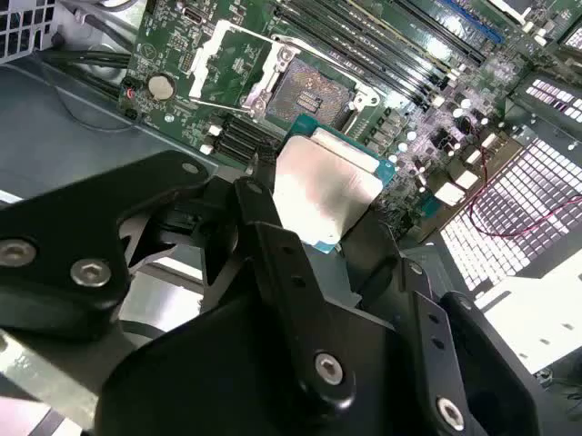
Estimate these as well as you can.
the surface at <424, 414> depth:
6.4 cm
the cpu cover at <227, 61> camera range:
28.9 cm
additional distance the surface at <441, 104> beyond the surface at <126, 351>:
22.6 cm
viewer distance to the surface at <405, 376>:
7.6 cm
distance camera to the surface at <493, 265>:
26.5 cm
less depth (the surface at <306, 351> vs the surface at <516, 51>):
the surface at <306, 351>
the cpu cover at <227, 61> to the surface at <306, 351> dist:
27.7 cm
